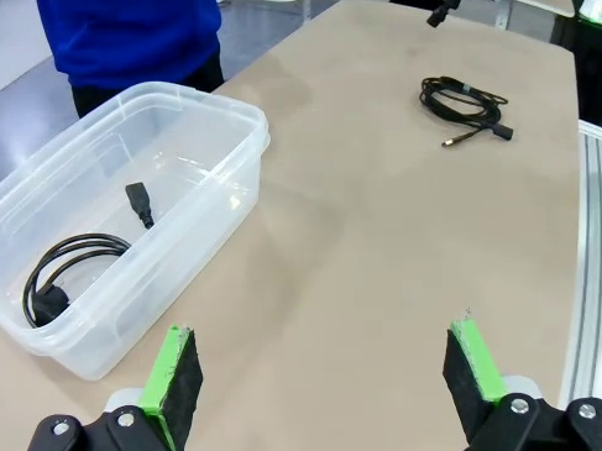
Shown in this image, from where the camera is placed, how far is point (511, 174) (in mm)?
568

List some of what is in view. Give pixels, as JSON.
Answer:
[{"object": "clear plastic bin", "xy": [214, 113]}]

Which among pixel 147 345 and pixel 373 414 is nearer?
pixel 373 414

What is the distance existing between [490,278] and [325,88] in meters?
0.429

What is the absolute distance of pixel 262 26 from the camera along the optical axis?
128.18 inches

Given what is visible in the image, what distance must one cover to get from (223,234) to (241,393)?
17.2 centimetres

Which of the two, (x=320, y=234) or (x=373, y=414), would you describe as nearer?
(x=373, y=414)

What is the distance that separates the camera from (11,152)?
2184 millimetres

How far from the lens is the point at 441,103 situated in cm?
69.2

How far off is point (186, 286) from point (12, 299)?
0.671 ft

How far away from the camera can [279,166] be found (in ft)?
1.910

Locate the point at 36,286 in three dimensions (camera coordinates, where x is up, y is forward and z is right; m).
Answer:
(-0.068, 0.438, -0.296)

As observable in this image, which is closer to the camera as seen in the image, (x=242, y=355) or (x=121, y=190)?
(x=242, y=355)

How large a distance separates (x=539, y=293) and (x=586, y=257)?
306 millimetres

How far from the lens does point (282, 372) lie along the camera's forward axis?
15.17 inches

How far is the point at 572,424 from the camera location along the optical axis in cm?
8.5

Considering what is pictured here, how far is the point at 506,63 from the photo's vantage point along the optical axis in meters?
0.807

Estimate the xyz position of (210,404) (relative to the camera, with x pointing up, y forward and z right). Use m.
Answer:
(-0.156, 0.363, -0.079)
